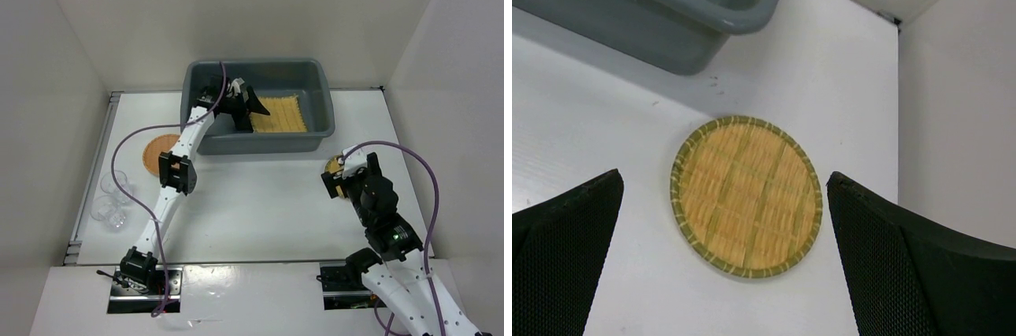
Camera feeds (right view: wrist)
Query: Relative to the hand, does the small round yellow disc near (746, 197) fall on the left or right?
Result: right
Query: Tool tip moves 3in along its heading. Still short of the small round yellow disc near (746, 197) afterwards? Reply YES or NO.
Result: YES
